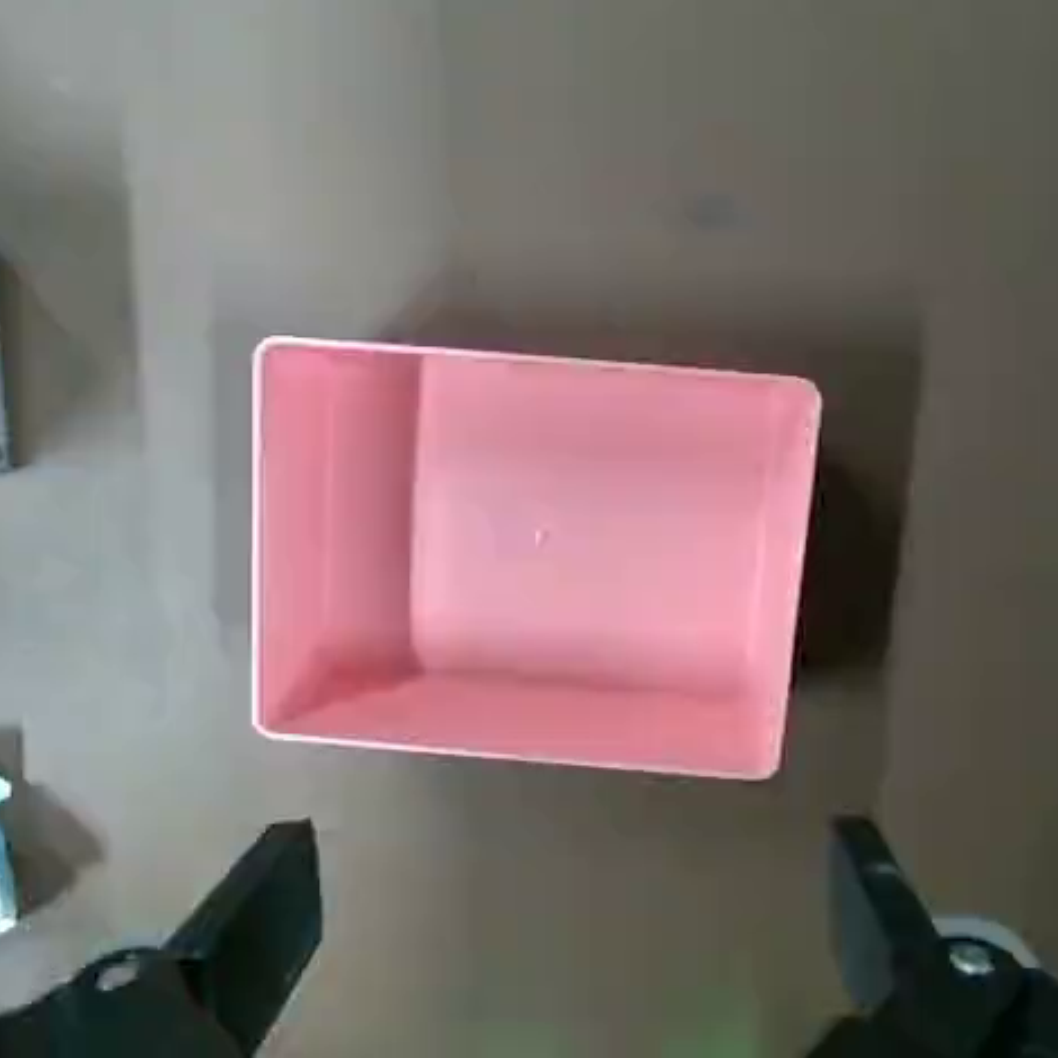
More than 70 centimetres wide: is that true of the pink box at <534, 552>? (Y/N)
N

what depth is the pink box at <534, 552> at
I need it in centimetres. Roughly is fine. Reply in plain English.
In camera coordinates, the pink box at <534, 552> has a depth of 60 centimetres.

